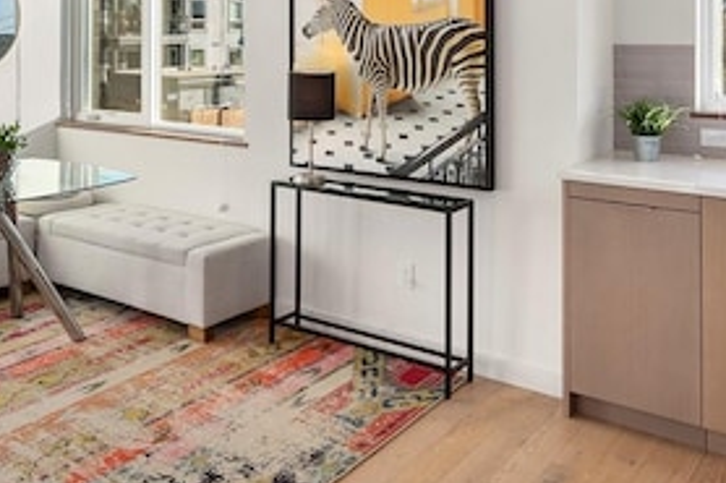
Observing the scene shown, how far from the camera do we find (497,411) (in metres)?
3.38

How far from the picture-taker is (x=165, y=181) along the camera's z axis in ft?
15.6

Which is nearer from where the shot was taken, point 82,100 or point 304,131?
point 304,131

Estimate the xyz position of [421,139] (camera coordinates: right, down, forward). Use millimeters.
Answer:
(252, -453, 3658)

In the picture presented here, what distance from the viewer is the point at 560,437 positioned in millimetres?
3187

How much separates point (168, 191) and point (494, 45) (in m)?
2.21

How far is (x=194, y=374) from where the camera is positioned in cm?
360

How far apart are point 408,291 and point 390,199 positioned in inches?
20.3

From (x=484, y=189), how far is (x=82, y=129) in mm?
2807

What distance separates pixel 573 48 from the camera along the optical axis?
3.24 metres

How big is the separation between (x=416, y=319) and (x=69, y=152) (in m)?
2.66

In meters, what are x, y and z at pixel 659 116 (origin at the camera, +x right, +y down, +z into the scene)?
(1.17, -0.51, 3.36)

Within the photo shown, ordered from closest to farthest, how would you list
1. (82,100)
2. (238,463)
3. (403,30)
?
1. (238,463)
2. (403,30)
3. (82,100)

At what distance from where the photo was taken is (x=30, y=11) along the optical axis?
194 inches

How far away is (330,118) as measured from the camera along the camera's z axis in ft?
12.2

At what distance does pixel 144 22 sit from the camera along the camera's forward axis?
4851 millimetres

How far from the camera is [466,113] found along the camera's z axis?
3.50 metres

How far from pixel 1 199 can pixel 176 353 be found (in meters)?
1.02

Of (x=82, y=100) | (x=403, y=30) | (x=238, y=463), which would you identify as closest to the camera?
(x=238, y=463)

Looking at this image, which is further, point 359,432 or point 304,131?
point 304,131

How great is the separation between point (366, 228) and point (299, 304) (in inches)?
19.8

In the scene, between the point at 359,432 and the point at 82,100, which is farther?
the point at 82,100

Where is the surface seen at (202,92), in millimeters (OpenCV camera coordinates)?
(-930, -862, 4725)
